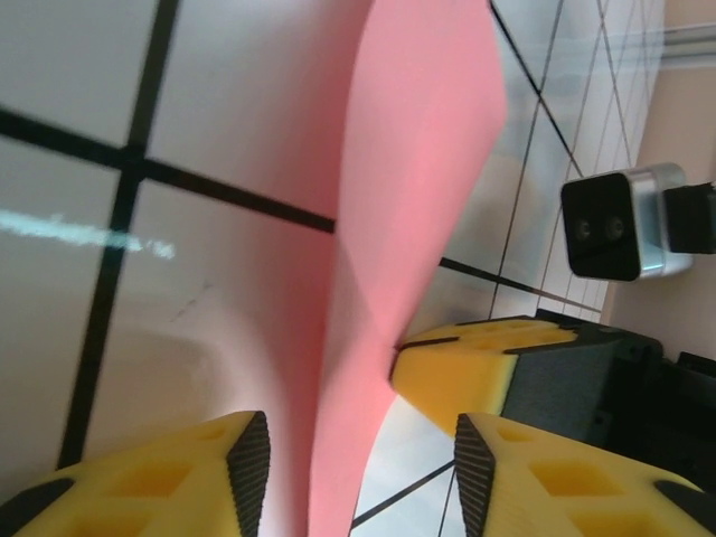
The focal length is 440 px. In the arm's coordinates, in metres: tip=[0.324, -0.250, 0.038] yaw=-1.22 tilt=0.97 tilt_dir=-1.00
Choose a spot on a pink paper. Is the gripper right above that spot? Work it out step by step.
Pink paper: pixel (426, 103)
Spot straight below the gripper: (266, 389)
Error right in the picture ≈ 0.068 m
Error up in the picture ≈ 0.071 m
Picture right, in the arm's axes = (cos(yaw), sin(yaw)) = (cos(-1.22), sin(-1.22)) = (0.344, -0.939)
Picture up, in the arm's axes = (-sin(yaw), cos(yaw)) = (0.939, 0.344)
Move = error right * picture right + error up * picture up = 0.068 * (0.344, -0.939) + 0.071 * (0.939, 0.344) = (0.090, -0.039) m
Target = tip + move = (0.324, -0.250) + (0.090, -0.039) = (0.414, -0.289) m
Length of the move = sqrt(0.090^2 + (-0.039)^2) = 0.098 m
Lined up (within 0.02 m)? 0.098 >= 0.02, so no
